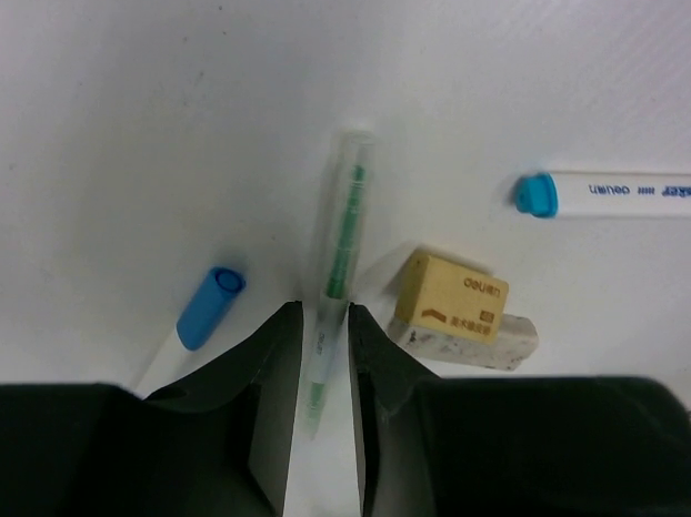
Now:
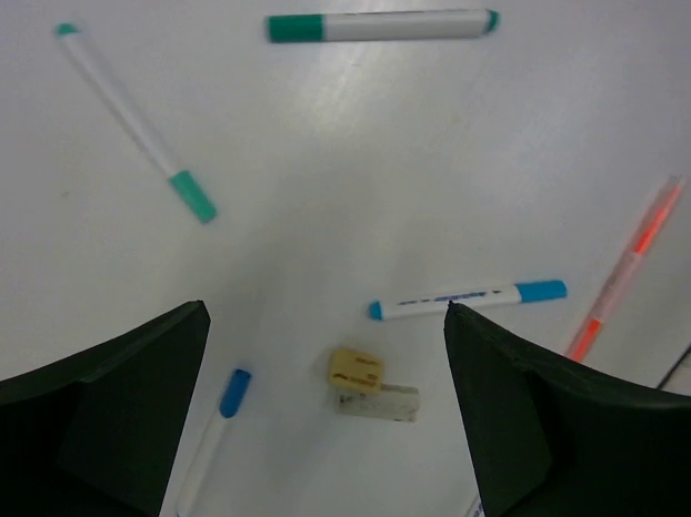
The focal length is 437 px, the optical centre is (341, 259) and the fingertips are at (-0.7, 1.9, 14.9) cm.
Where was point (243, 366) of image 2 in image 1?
[231, 263]
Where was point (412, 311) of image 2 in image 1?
[615, 209]
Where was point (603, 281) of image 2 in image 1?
out of view
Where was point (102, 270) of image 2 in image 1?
out of view
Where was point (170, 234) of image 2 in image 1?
out of view
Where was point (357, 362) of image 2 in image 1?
[466, 287]
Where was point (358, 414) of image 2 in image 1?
[430, 357]
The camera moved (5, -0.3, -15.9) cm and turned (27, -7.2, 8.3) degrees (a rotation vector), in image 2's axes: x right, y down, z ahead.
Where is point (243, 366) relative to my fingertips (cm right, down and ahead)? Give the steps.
In image 1: (231, 263)
Lens distortion: small
With the camera's turn undone = (231, 263) rotated by (-27, 7.2, -8.3) degrees = (296, 498)
Shift in y = 498 - 366 = 132 px
Pixels from centre = 498 - 259 = 239 px
Depth = (focal length * move down - pixels from centre * move ahead) / shift = (437 * (-0.3) - 239 * (-15.9)) / 132 = (-131.1 - (-3800.1)) / 132 = 3669 / 132 = 27.8 cm
Right of the camera = (x - centre x) * depth / focal length = (243 - 341) * 27.8 / 437 = -6.2 cm
Down from the camera = (y - centre y) * depth / focal length = (366 - 259) * 27.8 / 437 = 6.8 cm
Offset = (right, down, depth) - fingertips = (-6.2, 6.8, 27.8) - (-0.7, 1.9, 14.9) = (-5.5, 4.9, 12.9) cm
Is that point where the fingertips would close? no
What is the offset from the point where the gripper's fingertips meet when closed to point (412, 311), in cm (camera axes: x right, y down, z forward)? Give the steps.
In image 1: (615, 209)
Lens distortion: small
With the camera's turn undone = (615, 209) rotated by (-27, 7.2, -8.3) degrees = (716, 376)
Shift in x = 716 - 412 = 304 px
Pixels from centre = 716 - 341 = 375 px
Depth = (focal length * move right - pixels from centre * move ahead) / shift = (437 * 5 - 375 * (-15.9)) / 304 = (2185 - (-5962.5)) / 304 = 8147.5 / 304 = 26.8 cm
Right of the camera = (x - centre x) * depth / focal length = (412 - 341) * 26.8 / 437 = 4.4 cm
Down from the camera = (y - centre y) * depth / focal length = (311 - 259) * 26.8 / 437 = 3.2 cm
Offset = (right, down, depth) - fingertips = (4.4, 3.2, 26.8) - (-0.7, 1.9, 14.9) = (5.1, 1.3, 11.9) cm
Is that point where the fingertips would close? no
